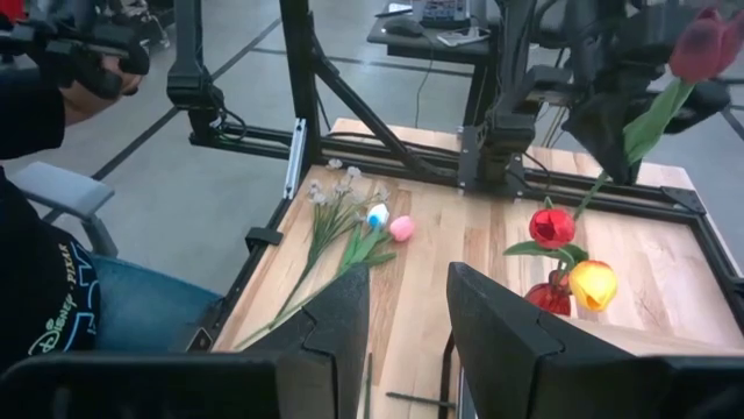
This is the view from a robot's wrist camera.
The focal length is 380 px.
How wide should I open the fingers to get around the yellow tulip?

3.2 cm.

Estimate depth: the yellow tulip.

27.3 cm.

